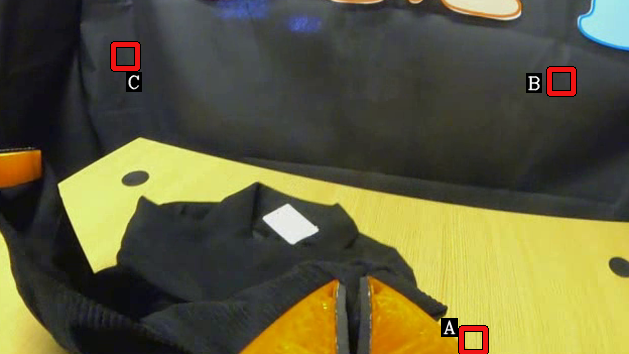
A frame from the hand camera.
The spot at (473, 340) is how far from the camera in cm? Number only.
25.3
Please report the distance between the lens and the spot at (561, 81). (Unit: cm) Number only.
44.9
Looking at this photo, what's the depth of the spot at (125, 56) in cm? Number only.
66.6
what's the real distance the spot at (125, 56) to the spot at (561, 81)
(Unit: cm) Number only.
94.0
